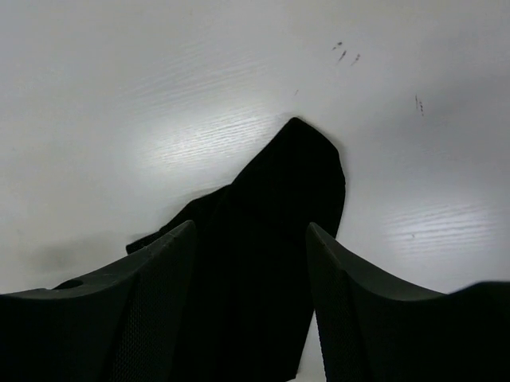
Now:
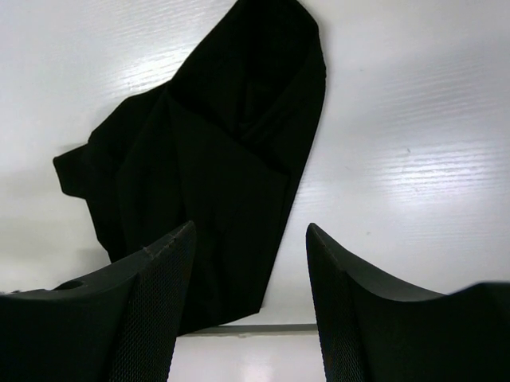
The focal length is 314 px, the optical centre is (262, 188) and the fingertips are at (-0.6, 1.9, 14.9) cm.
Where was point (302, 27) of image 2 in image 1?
[325, 150]
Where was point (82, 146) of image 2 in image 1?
[151, 235]
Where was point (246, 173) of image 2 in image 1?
[284, 257]
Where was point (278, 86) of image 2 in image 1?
[309, 191]
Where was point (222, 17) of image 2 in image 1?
[269, 145]
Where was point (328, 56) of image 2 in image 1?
[346, 169]
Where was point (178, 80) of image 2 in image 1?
[234, 186]
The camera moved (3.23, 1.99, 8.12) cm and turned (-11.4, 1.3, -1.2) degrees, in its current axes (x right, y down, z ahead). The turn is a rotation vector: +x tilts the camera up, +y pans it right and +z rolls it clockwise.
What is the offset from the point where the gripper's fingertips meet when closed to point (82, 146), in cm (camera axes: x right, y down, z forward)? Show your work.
In image 1: (151, 235)
Lens distortion: small
Without the rotation = (151, 235) rotated by (11.4, -1.3, 1.2) degrees = (144, 170)
Disparity in x = 144 − 82 = 62 px
Pixels from centre = 144 − 262 = -118 px
Depth = (focal length × move right − pixels from centre × move ahead) / disparity = (314 × 3.23 − (-118) × 8.12) / 62 = (1014.22 − (-958.16)) / 62 = 1972.38 / 62 = 31.8 cm
Right of the camera ≈ -18.4 cm
Down from the camera ≈ -4.3 cm
From the fingertips = (right, down, depth) − fingertips = (-18.4, -4.3, 31.8) − (-0.6, 1.9, 14.9) = (-17.8, -6.2, 16.9) cm
Between the fingers? no
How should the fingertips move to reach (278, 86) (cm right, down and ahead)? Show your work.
In image 1: (309, 191)
Lens distortion: small
Without the rotation = (309, 191) rotated by (11.4, -1.3, 1.2) degrees = (303, 129)
Disparity in y = 129 − 86 = 43 px
Pixels from centre = 129 − 188 = -59 px
Depth = (focal length × move down − pixels from centre × move ahead) / disparity = (314 × 1.99 − (-59) × 8.12) / 43 = (624.86 − (-479.08)) / 43 = 1103.94 / 43 = 25.7 cm
Right of the camera = (x − centre x) × depth / focal length = (278 − 262) × 25.7 / 314 = 1.3 cm
Down from the camera = (y − centre y) × depth / focal length = (86 − 188) × 25.7 / 314 = -8.3 cm
From the fingertips = (right, down, depth) − fingertips = (1.3, -8.3, 25.7) − (-0.6, 1.9, 14.9) = (1.9, -10.2, 10.8) cm
Between the fingers? no
